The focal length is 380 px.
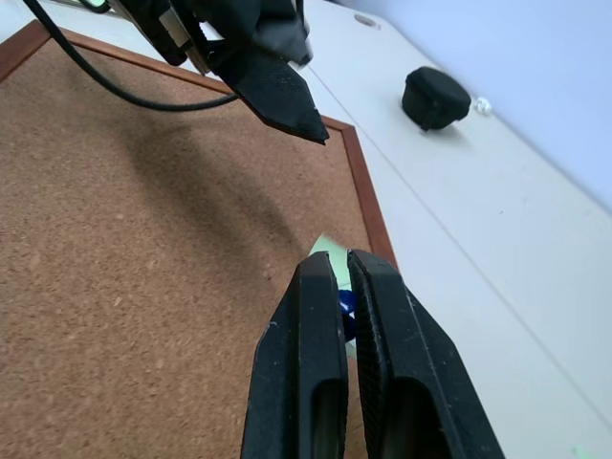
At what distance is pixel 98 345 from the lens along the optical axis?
15.3cm

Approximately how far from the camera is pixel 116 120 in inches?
10.00

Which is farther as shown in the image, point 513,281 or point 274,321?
point 513,281

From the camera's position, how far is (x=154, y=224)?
0.679 feet

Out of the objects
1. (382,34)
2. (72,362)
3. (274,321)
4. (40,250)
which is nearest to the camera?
(274,321)

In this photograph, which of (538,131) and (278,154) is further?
(538,131)

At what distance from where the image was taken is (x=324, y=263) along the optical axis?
0.281ft

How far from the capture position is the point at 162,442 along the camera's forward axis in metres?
0.140

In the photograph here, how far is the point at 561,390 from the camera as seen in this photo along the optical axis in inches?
10.10

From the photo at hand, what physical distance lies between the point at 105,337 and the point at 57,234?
60 mm

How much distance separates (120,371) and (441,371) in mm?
135

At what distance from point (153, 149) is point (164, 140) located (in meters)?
0.015

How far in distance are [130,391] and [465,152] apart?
464mm

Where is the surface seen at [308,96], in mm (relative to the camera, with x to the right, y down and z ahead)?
(3, -61, 170)

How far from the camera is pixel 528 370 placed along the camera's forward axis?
257 mm

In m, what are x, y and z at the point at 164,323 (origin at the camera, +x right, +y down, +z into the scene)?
(-0.062, 0.042, 0.171)

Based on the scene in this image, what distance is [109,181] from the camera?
0.706 ft
